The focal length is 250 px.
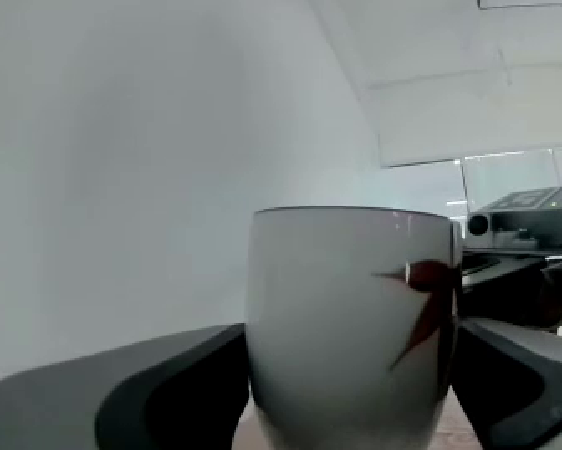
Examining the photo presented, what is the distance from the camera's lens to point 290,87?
3.218 feet

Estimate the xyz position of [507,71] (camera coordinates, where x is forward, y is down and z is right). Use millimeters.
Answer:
(1854, -1849, 2609)

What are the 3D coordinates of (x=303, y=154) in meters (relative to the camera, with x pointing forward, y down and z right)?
(1.059, -0.302, 0.090)

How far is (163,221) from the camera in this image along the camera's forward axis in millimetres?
528

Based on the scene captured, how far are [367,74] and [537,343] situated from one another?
10.811ft

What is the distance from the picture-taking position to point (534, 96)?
1731mm

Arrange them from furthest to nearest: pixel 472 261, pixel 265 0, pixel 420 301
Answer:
pixel 265 0
pixel 472 261
pixel 420 301

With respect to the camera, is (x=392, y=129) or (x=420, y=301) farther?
(x=392, y=129)

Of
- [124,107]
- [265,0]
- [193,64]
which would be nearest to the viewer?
[124,107]

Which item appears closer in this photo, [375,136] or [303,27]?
[303,27]

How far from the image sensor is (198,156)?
1.985 ft

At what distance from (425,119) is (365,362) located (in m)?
3.167

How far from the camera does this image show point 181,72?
54.8 cm

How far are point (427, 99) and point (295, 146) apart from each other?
2.469 metres

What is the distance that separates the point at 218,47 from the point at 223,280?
0.639m

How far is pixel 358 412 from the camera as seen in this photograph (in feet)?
0.210

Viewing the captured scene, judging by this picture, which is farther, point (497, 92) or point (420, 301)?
point (497, 92)

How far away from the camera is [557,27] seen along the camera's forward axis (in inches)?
41.71

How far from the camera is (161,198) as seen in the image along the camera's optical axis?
20.67 inches

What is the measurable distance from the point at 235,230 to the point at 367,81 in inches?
115.47

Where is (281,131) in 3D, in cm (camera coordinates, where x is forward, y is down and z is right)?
(92.3, -35.2, -0.7)

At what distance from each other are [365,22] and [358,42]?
0.893ft

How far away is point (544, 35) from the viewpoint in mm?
1229
